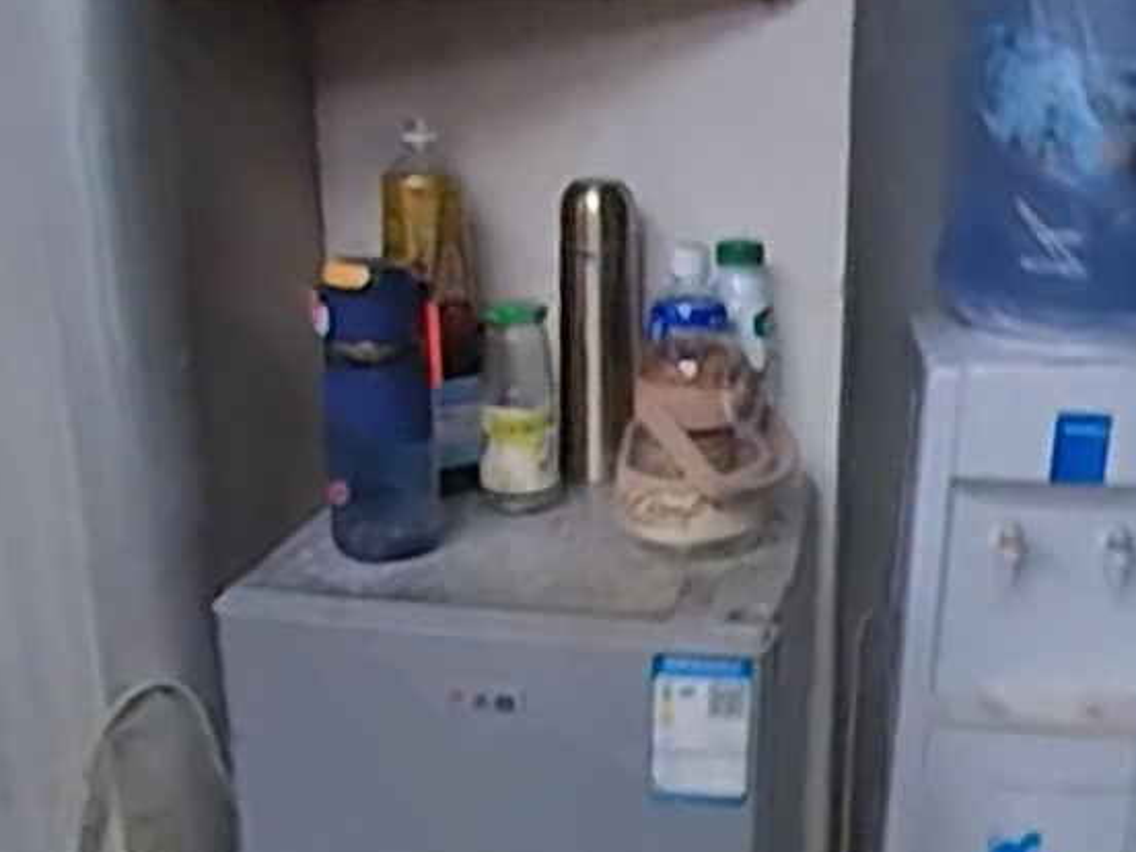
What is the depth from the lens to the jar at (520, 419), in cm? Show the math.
Edges: (520, 299), (519, 512)
True size across the view ≈ 16.7 cm
Size in pixels = √((520 - 519)² + (512 - 299)²) = 213 px
Focal length ≈ 1640 px
Distance = focal length × true size / size in pixels = 1640 × 16.7 / 213 = 128.6 cm
